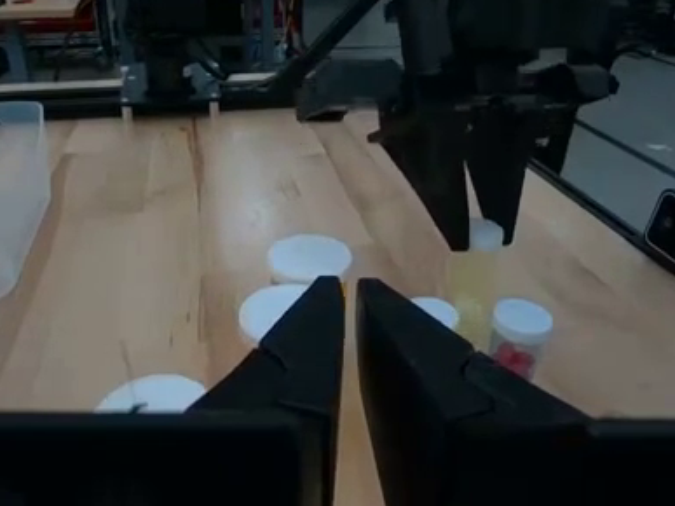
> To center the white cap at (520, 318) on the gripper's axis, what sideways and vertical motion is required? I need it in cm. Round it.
right by 9 cm and down by 8 cm
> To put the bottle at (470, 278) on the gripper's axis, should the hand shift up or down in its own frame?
down
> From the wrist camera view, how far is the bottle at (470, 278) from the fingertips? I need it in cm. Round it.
approx. 22 cm
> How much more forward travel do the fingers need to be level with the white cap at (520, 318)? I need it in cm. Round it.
approx. 14 cm
